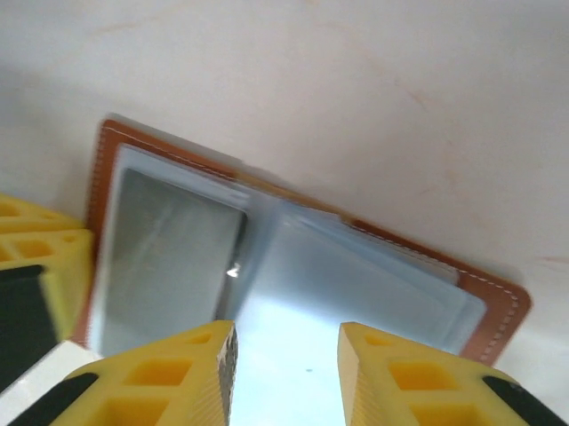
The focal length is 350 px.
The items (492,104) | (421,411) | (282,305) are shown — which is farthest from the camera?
(282,305)

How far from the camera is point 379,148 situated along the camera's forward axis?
0.362 feet

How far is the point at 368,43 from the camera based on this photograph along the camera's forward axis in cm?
10.4

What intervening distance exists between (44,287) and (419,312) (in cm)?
11.9

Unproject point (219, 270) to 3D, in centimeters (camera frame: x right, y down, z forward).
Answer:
(-2.3, 2.1, 12.7)

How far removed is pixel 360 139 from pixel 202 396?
84 mm

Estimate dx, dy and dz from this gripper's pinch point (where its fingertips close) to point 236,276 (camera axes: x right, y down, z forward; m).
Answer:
(-0.018, -0.011, 0.032)

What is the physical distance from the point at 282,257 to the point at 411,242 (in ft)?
0.140

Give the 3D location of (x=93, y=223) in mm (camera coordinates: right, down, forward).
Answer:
(-78, 4, 144)

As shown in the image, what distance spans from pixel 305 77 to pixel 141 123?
63mm

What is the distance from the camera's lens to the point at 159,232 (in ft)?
0.431

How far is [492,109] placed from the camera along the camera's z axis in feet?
0.328

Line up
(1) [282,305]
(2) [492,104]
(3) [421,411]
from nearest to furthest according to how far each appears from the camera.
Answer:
(3) [421,411]
(2) [492,104]
(1) [282,305]

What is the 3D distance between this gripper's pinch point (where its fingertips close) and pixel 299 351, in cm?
3.9

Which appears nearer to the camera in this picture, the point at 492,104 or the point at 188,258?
the point at 492,104

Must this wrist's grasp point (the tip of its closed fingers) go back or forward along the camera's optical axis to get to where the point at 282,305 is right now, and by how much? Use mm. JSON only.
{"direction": "forward", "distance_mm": 30}

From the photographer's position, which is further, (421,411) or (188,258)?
(188,258)

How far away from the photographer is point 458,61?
9.9cm

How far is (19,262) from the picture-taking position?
0.353 ft

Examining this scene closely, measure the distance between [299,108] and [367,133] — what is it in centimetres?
2.4

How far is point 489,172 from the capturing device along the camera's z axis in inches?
4.08

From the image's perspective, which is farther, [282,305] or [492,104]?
[282,305]

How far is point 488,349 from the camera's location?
0.369 feet

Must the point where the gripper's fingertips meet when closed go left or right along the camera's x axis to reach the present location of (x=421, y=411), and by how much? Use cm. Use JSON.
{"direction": "right", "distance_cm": 2.2}

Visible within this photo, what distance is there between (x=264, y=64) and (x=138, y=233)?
0.078 meters

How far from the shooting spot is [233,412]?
0.144m

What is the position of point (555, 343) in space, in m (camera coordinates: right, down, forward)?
(0.086, 0.041, 0.110)
